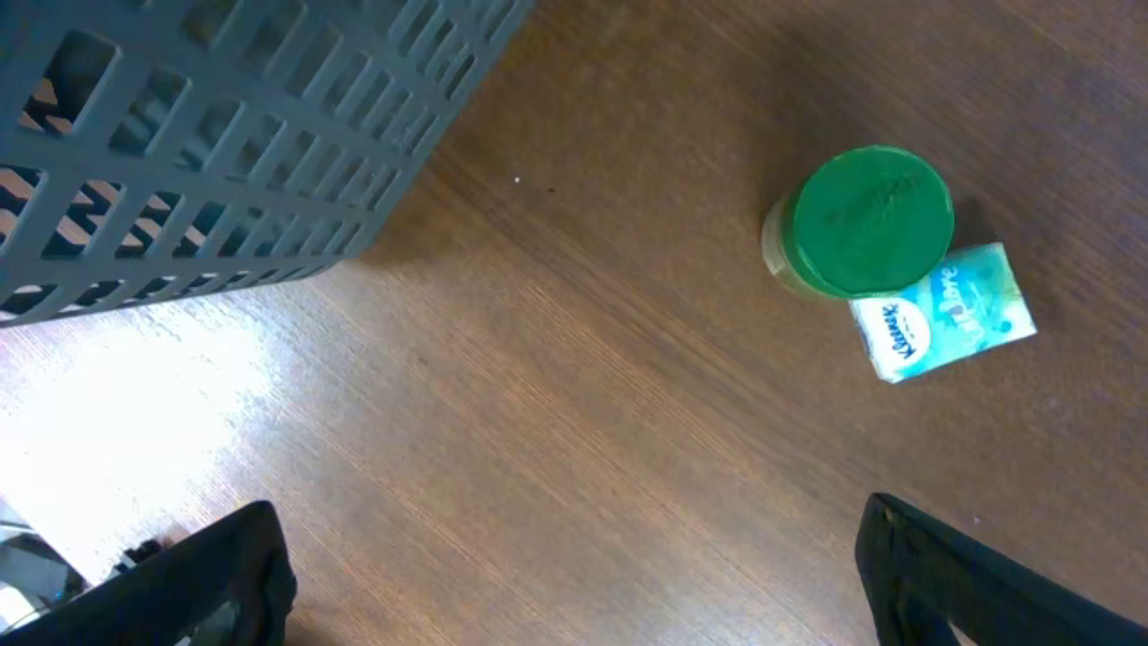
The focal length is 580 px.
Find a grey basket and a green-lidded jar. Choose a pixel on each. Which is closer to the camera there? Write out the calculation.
Grey basket: pixel (225, 124), depth ≈ 18.8 cm
Green-lidded jar: pixel (858, 232), depth ≈ 25.2 cm
Compare the depths: 18.8 < 25.2
Answer: grey basket
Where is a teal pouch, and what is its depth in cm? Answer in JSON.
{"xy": [958, 314], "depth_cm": 29.8}
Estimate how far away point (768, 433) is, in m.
0.34
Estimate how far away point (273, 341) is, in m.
0.39
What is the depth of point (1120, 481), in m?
0.32
